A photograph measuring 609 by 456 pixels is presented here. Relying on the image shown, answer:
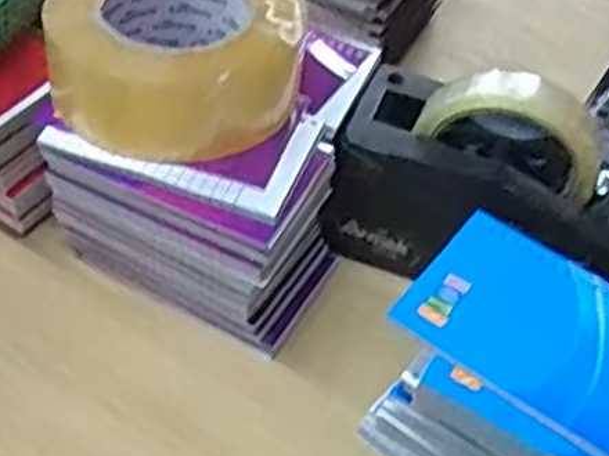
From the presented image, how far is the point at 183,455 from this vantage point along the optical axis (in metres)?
0.471

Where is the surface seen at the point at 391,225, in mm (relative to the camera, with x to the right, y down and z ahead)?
(49, -1, 537)

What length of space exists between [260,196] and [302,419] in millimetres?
121

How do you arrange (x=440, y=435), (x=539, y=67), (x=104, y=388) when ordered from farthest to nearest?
(x=539, y=67)
(x=104, y=388)
(x=440, y=435)

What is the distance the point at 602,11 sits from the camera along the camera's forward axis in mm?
782

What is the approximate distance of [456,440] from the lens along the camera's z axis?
43.7 cm

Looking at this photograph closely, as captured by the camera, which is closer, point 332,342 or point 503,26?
point 332,342

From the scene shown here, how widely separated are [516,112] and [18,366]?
30.4 centimetres

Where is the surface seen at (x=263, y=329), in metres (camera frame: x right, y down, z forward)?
(-0.023, 0.056, 0.503)

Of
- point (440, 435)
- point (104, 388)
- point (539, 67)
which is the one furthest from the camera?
point (539, 67)

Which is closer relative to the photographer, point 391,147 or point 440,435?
point 440,435

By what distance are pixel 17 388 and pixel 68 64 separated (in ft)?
0.584

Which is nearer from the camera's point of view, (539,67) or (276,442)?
(276,442)

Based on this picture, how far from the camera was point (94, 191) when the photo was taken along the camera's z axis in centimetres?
48.6

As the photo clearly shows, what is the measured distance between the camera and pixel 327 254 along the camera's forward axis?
21.59 inches

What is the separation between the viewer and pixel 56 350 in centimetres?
50.9

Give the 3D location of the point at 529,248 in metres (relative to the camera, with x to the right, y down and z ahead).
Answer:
(0.102, 0.009, 0.436)

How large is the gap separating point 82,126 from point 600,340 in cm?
27.0

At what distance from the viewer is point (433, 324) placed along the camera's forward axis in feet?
1.315

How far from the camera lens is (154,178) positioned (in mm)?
458

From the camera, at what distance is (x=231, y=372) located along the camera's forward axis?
0.501m

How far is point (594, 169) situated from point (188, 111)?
22.0 centimetres

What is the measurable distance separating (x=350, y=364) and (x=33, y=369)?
0.575 ft
